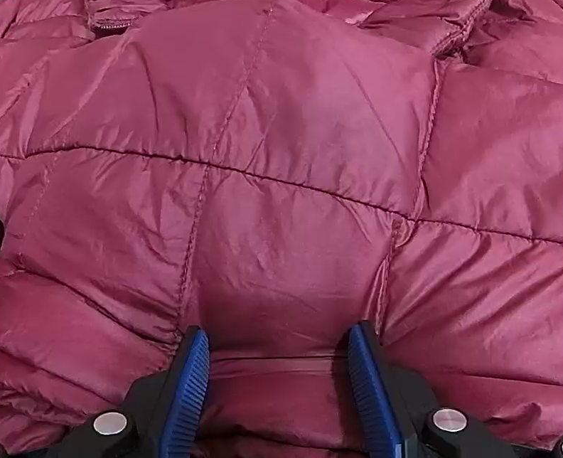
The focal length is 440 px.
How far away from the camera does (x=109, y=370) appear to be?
0.349 feet

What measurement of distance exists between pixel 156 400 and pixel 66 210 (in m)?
0.077

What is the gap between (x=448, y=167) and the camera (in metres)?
0.123

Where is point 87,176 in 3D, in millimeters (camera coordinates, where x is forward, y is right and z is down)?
(133, -63, -17)

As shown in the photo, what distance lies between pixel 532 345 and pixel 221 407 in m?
0.080

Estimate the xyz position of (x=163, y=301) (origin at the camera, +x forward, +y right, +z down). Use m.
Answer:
(0.118, -0.033, 0.020)

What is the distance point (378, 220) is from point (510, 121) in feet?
0.188

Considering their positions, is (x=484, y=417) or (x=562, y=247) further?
(x=562, y=247)

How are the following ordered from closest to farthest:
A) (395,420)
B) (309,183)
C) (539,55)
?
(395,420), (309,183), (539,55)

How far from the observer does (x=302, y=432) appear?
0.093 meters

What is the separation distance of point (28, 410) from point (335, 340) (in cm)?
8.9

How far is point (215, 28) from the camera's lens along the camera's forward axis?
13.9cm

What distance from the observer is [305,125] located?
123 millimetres

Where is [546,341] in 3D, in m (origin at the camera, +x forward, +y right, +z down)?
(0.096, 0.068, 0.029)

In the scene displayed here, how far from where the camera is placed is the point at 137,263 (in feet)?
0.398

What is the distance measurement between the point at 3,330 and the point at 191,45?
110 mm

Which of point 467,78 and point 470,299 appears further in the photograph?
point 467,78

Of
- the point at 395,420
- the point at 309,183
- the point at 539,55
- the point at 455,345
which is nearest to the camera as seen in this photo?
the point at 395,420

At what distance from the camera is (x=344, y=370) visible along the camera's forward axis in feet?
0.359

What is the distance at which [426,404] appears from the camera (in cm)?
8.0

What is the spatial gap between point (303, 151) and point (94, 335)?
0.078 m

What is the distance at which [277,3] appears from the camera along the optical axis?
0.138 metres

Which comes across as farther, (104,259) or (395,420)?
(104,259)
